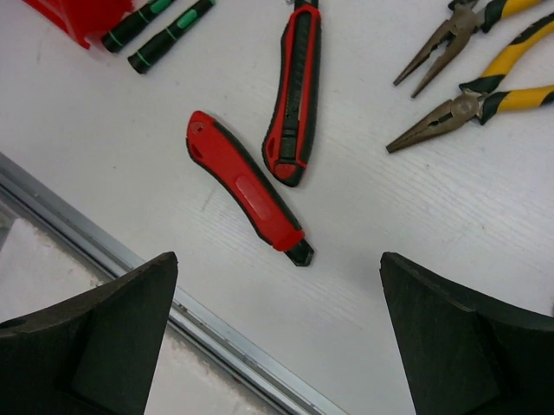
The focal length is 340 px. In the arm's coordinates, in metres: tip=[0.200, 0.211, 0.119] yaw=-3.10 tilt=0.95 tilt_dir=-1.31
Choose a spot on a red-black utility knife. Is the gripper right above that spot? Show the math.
Red-black utility knife: at (289, 138)
Going straight down, the gripper lands at: (326, 250)
Error right in the image ≈ -0.023 m
Error up in the image ≈ 0.088 m
Image right, in the arm's axes = (cos(yaw), sin(yaw)) = (cos(-3.10), sin(-3.10)) = (-0.999, -0.042)
Image up, in the arm's axes = (-sin(yaw), cos(yaw)) = (0.042, -0.999)
Move = error right × image right + error up × image up = -0.023 × (-0.999, -0.042) + 0.088 × (0.042, -0.999) = (0.027, -0.087) m
Goal = tip + move = (0.200, 0.211) + (0.027, -0.087) = (0.227, 0.124) m
Length of the move = √(0.027² + (-0.087)²) = 0.091 m
Lined up (within 0.02 m)? 0.091 ≥ 0.02, so no
